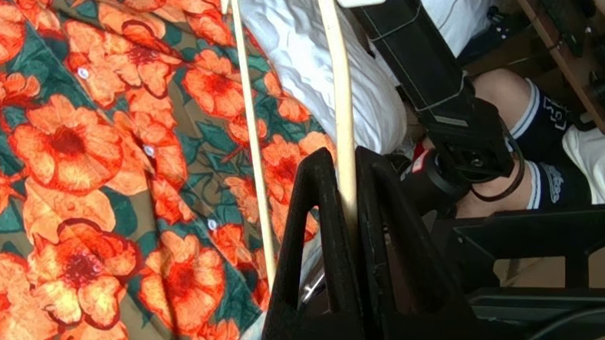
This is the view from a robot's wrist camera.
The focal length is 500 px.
1. Tell me how far it is between the spot at pixel (536,111) and the spot at pixel (122,76). I need it in meters. Format: JSON
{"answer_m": 1.30}
2. Depth estimate for the spot at pixel (577,21), please. I need it in meters. Format: JSON
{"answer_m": 1.31}
3. Please report the distance between the lens and the spot at pixel (149,17). I need it in meters. Format: JSON
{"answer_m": 0.61}
4. how far away is the spot at pixel (517,74) from the camera in this shot
I need it in meters. Format: JSON
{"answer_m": 1.53}
5. which one closer to camera, the spot at pixel (122,76) or the spot at pixel (536,111)? Format: JSON
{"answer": "spot at pixel (122,76)"}
6. From the camera, how far is the spot at pixel (79,158), in meters? Format: JSON
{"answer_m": 0.48}
7. Could you estimate how far the spot at pixel (580,31) is from the camera, in meters? Format: JSON
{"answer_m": 1.30}
8. How far would I have to move to get from the spot at pixel (149,17) to the spot at pixel (517,74) in a straight line, in meters? Format: JSON
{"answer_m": 1.25}
